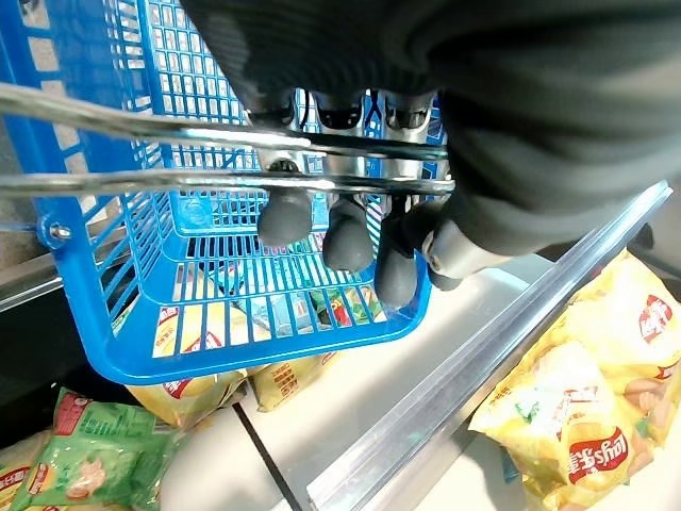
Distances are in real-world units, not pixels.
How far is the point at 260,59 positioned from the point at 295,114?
0.044 meters

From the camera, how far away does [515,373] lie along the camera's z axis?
1.237ft

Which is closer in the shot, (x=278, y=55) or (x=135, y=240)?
(x=278, y=55)

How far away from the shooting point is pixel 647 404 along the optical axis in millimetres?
432

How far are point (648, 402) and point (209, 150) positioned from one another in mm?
629

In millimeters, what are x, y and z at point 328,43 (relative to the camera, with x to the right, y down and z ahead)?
(-4, -46, 67)

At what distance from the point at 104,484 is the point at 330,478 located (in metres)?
0.355

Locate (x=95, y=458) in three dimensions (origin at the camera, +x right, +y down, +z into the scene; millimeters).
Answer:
(-316, 234, 410)

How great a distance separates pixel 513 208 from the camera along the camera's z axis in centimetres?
7.0

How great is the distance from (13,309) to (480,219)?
1.712 feet

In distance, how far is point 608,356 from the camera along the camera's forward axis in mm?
417

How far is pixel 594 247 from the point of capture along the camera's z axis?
45.7 cm

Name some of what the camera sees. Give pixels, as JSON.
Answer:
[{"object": "metal handles", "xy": [161, 128]}]

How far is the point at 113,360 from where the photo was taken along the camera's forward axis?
19.1 centimetres

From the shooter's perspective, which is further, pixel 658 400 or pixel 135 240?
pixel 658 400

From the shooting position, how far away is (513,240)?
0.078m

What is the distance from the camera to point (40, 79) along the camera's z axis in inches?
4.99

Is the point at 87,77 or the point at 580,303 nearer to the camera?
the point at 87,77
